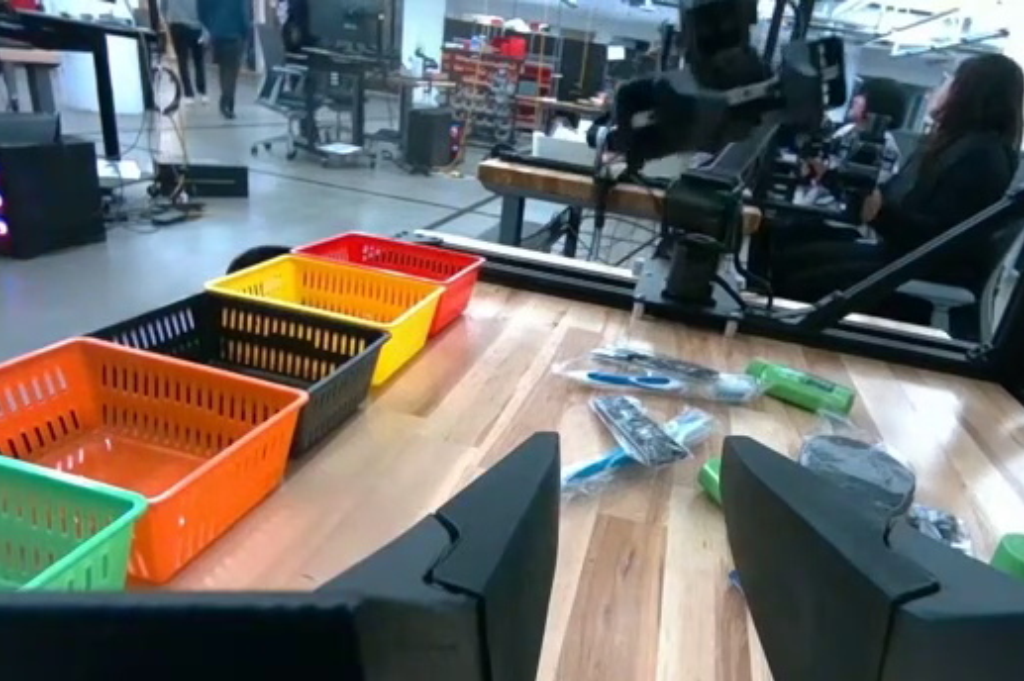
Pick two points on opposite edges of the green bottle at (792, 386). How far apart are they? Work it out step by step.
Actual size ≈ 9.7 cm
Opposite edges: (747, 370), (849, 406)
Size in pixels = sqrt((849 - 747)^2 + (406 - 370)^2) = 108 px
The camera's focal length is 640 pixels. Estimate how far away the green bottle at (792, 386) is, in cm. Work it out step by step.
Depth = focal length * actual size / size in pixels = 640 * 9.7 / 108 = 57.5 cm
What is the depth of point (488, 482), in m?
0.086
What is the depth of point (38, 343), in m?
2.247
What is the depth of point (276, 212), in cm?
403.5
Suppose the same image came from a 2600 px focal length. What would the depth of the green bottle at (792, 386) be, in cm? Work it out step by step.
Depth = focal length * actual size / size in pixels = 2600 * 9.7 / 108 = 233.5 cm
